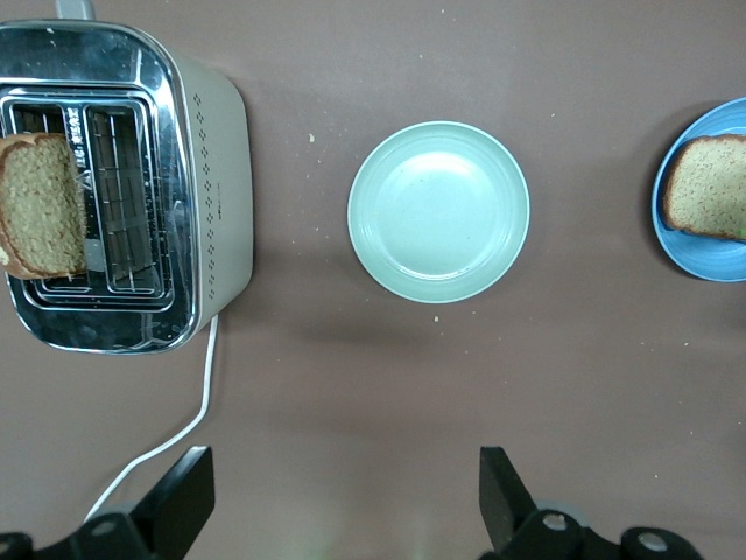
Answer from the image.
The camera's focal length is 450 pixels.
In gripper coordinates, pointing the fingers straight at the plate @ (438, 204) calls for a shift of 79 mm to the right and 122 mm up.
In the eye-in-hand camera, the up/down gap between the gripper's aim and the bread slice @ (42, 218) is 96 mm up.
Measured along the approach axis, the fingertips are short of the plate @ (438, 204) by 358 mm.
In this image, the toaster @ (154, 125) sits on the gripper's left.
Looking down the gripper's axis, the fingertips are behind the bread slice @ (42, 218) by 172 mm.
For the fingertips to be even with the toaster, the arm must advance 173 mm.
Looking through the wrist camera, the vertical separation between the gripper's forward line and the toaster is 163 mm up.
